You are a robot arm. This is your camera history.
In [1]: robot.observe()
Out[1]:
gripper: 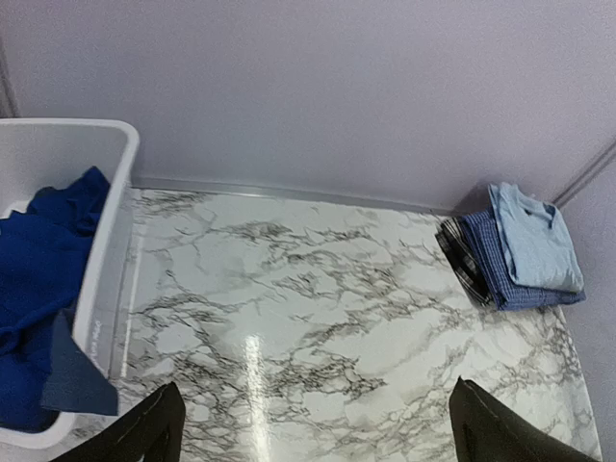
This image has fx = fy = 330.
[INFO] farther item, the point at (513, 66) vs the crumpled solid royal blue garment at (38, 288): The point at (513, 66).
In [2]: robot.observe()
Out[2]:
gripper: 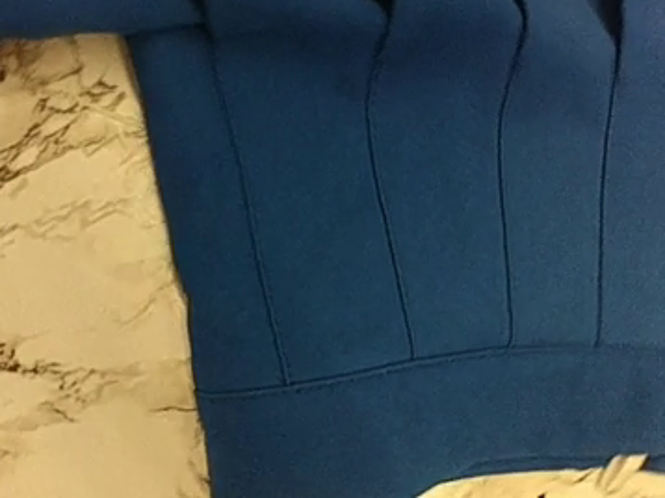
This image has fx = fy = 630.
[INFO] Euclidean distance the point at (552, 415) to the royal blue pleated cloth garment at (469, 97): 0.113 metres.
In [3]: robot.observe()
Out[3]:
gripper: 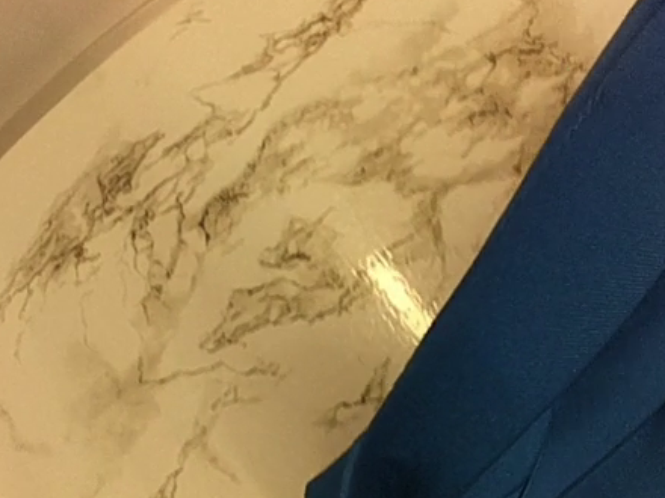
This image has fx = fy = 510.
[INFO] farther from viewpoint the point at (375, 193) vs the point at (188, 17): The point at (188, 17).
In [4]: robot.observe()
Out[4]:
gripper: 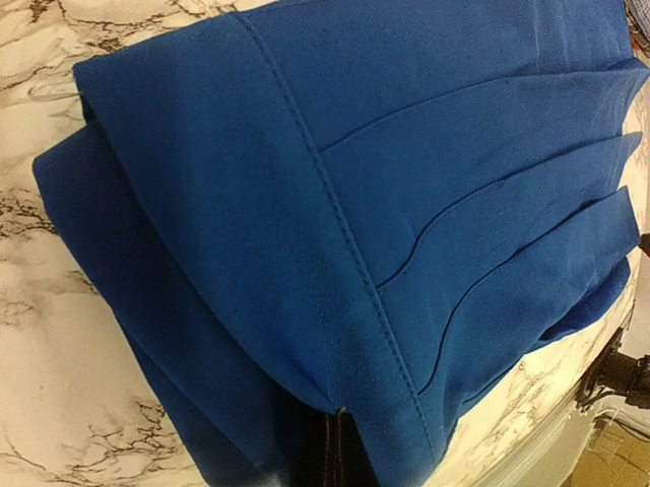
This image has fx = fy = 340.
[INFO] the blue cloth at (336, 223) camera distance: 0.123 metres.
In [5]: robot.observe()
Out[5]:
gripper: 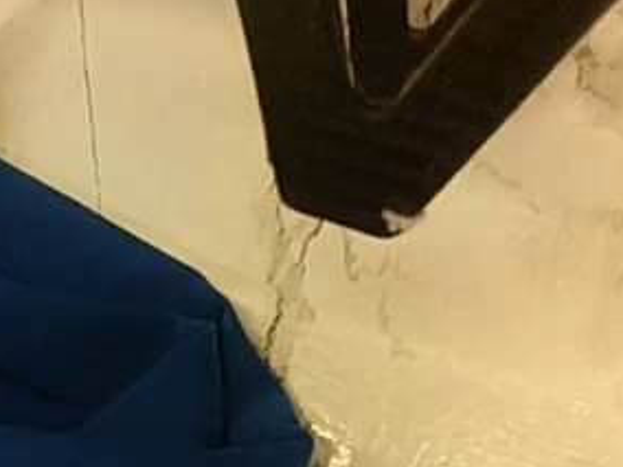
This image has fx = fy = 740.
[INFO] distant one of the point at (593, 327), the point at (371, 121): The point at (593, 327).
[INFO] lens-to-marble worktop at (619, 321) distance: 0.148 metres.
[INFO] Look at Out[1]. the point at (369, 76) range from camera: 0.404 metres.
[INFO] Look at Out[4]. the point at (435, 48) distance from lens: 0.129 metres.
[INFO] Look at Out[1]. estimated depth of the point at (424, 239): 0.608 metres.
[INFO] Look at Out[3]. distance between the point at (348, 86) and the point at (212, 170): 0.069 metres.
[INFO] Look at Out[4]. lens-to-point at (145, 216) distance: 0.093 metres.
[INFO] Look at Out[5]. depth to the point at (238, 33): 0.179 metres.
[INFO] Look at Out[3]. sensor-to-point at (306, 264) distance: 0.200 metres.
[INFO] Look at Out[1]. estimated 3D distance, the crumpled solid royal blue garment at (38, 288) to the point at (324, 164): 0.454 metres.
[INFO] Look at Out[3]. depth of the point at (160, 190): 0.217 metres.
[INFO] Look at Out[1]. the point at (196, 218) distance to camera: 0.481 metres.
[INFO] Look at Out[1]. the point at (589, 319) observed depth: 0.584 metres.
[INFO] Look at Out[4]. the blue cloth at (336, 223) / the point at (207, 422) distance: 0.088 metres.
